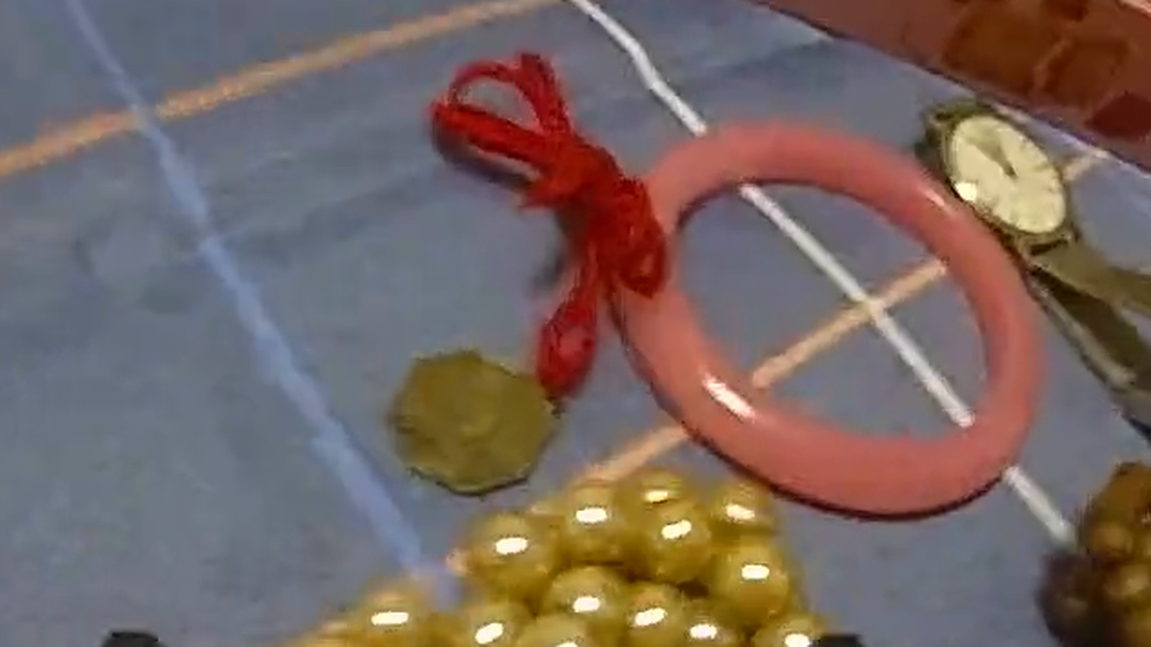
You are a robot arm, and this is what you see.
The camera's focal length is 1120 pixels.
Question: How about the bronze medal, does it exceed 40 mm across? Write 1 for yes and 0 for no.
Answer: 0

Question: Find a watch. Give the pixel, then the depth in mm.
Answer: 1010,184, 197 mm

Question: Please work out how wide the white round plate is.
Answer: I don't see the white round plate anywhere in the frame.

